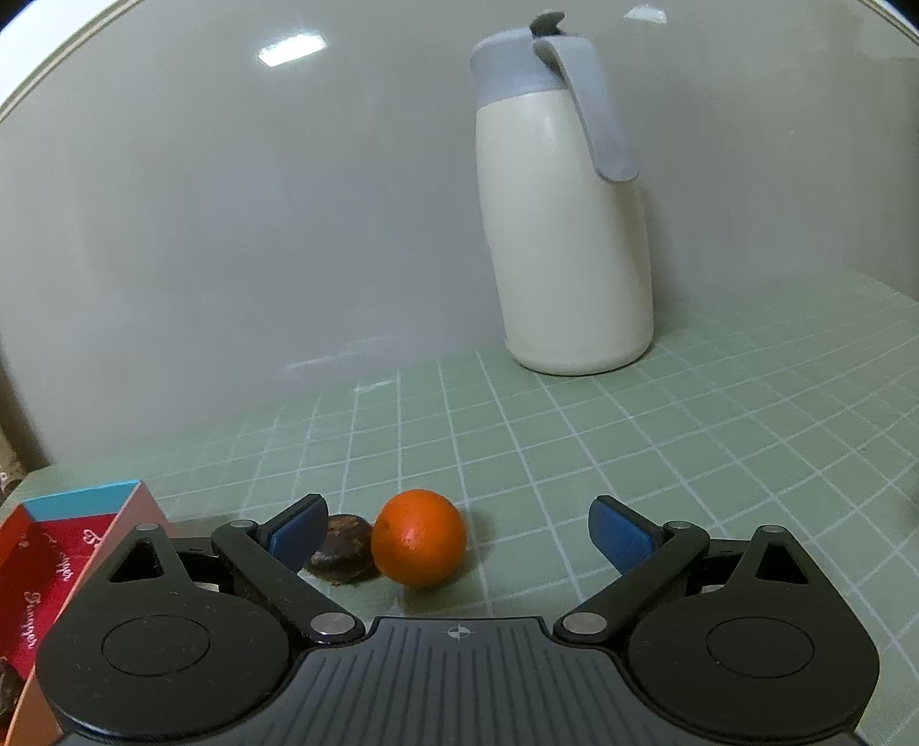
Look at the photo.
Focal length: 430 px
**Question:** Distance from camera: which is greater, the dark brown fruit at [343, 558] or the jug at [563, 216]?
**Answer:** the jug

**Question:** I'm curious how wide the orange fruit at [419, 532] is.
**Answer:** 39 mm

**Question:** The orange fruit at [419, 532] from the dark brown fruit at [343, 558], distance?
**Answer:** 39 mm

